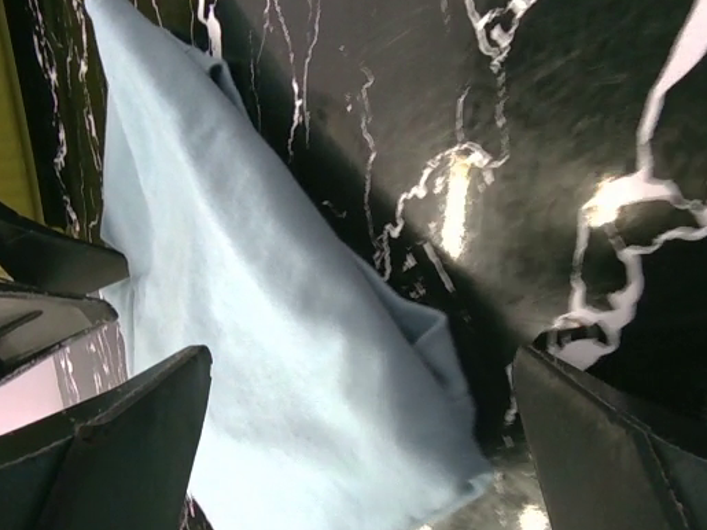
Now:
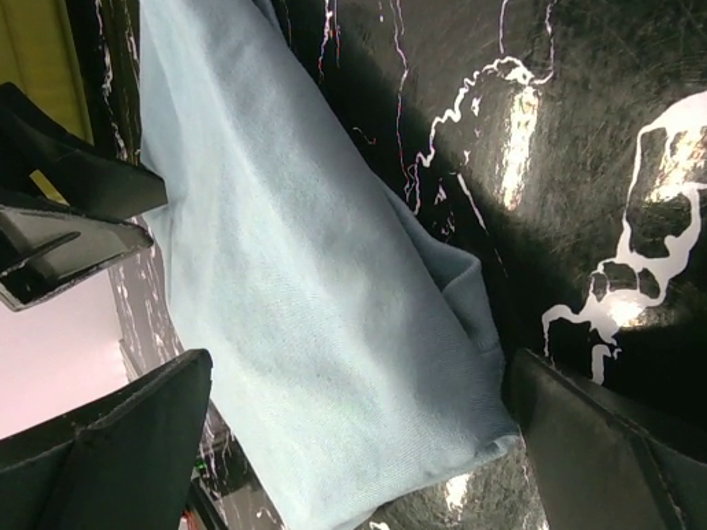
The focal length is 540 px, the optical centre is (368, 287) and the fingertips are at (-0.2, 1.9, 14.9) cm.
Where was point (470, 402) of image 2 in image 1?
[447, 445]
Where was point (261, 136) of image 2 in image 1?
[236, 211]
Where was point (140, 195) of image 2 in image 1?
[99, 272]
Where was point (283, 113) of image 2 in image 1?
[256, 190]
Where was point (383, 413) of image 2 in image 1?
[364, 465]
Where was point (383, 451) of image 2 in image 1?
[366, 502]
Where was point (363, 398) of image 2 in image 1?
[342, 453]
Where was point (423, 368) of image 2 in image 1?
[402, 416]
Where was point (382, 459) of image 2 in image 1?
[364, 510]
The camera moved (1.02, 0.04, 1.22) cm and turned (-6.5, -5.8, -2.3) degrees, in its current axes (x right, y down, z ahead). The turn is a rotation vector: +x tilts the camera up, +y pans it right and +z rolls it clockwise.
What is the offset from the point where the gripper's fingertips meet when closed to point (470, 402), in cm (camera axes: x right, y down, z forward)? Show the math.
Match in image 1: (447, 445)
Lens distortion: small
With the camera's turn undone = (447, 445) rotated by (6.5, 5.8, 2.3) degrees = (496, 387)
Parallax in x = 496 - 470 = 26 px
Pixels from centre = 496 - 368 = 128 px
Depth = (focal length × move right - pixels from centre × move ahead) / parallax = (540 × 1.02 - 128 × 1.22) / 26 = (550.8 - 156.16) / 26 = 394.64 / 26 = 15.2 cm
Right of the camera = (x - centre x) × depth / focal length = (470 - 368) × 15.2 / 540 = 2.9 cm
Down from the camera = (y - centre y) × depth / focal length = (402 - 287) × 15.2 / 540 = 3.2 cm
From the fingertips = (right, down, depth) - fingertips = (2.9, 3.2, 15.2) - (-0.2, 1.9, 14.9) = (3.1, 1.3, 0.3) cm
Is that point where the fingertips would close? maybe
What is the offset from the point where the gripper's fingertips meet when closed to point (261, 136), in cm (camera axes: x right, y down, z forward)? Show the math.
Match in image 1: (236, 211)
Lens distortion: small
With the camera's turn undone = (236, 211) rotated by (6.5, 5.8, 2.3) degrees = (295, 145)
Parallax in x = 295 - 261 = 34 px
Pixels from centre = 295 - 368 = -73 px
Depth = (focal length × move right - pixels from centre × move ahead) / parallax = (540 × 1.02 - (-73) × 1.22) / 34 = (550.8 - (-89.06)) / 34 = 639.86 / 34 = 18.8 cm
Right of the camera = (x - centre x) × depth / focal length = (261 - 368) × 18.8 / 540 = -3.7 cm
Down from the camera = (y - centre y) × depth / focal length = (136 - 287) × 18.8 / 540 = -5.3 cm
From the fingertips = (right, down, depth) - fingertips = (-3.7, -5.3, 18.8) - (-0.2, 1.9, 14.9) = (-3.5, -7.2, 3.9) cm
Is that point where the fingertips would close? no
